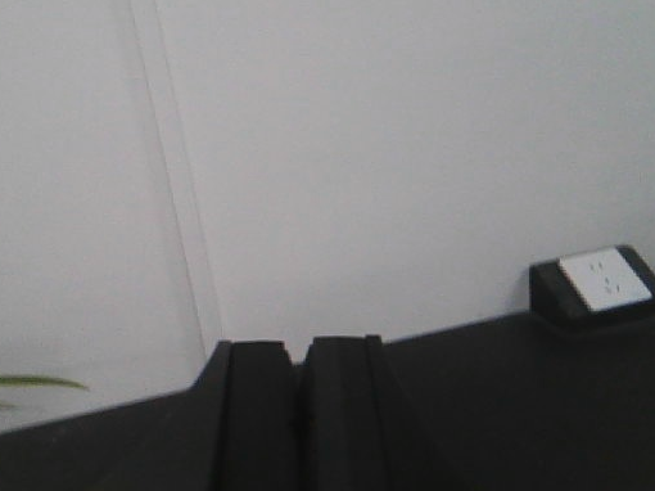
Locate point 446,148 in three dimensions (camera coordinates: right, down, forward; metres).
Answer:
(0.149, -0.122, 0.800)

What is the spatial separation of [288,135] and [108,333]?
1.054 ft

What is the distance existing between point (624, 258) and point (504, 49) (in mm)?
328

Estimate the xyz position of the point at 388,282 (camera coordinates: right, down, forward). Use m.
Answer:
(0.080, 0.048, 0.836)

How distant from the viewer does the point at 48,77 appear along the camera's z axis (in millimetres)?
657

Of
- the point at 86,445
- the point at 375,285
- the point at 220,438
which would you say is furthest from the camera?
the point at 375,285

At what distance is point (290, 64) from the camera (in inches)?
28.39

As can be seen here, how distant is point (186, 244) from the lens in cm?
74.7

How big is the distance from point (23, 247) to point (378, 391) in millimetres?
692

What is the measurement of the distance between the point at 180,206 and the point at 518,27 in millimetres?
461

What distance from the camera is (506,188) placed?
2.751 feet

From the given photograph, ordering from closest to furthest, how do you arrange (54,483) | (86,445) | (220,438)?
1. (220,438)
2. (54,483)
3. (86,445)

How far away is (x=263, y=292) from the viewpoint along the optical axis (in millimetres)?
794

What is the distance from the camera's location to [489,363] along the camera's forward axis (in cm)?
78.6

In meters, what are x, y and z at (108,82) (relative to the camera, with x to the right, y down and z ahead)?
(-0.237, -0.176, 0.673)

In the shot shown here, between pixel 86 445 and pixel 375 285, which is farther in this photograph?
pixel 375 285

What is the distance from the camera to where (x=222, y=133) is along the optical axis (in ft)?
2.369

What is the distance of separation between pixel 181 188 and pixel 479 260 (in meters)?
0.405

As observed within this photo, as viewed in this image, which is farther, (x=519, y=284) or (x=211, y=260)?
(x=519, y=284)

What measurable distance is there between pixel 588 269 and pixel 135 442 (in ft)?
2.002

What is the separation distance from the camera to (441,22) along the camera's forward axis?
29.65 inches

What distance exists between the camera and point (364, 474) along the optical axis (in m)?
0.084

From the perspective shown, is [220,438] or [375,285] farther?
[375,285]
